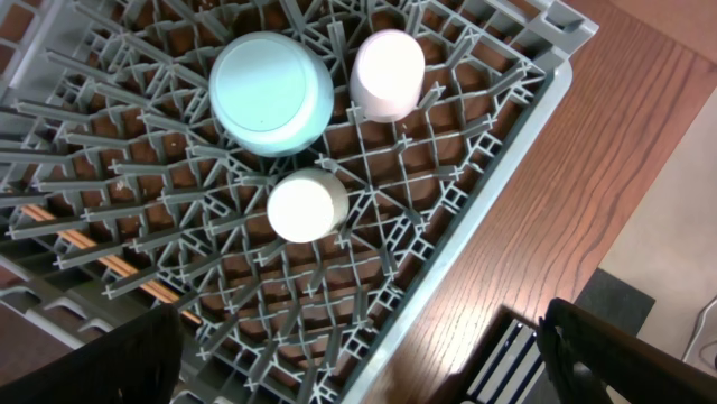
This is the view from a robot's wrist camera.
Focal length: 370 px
What left-right shift would put the TCP in line with the light-blue bowl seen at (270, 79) (millimetres)? left 76 millimetres
What left-right shift would put the TCP in line with the chopstick (millimetres)? left 271 millimetres
Looking down the gripper's axis, how far ahead of the tips is the light-blue bowl (millimetres)? 261 millimetres
Would the gripper still be short of the chopstick after advancing 600 millimetres in the direction it points? no
Does pointing the jaws straight at the light-blue bowl require an upward or a downward shift in the gripper camera image? up
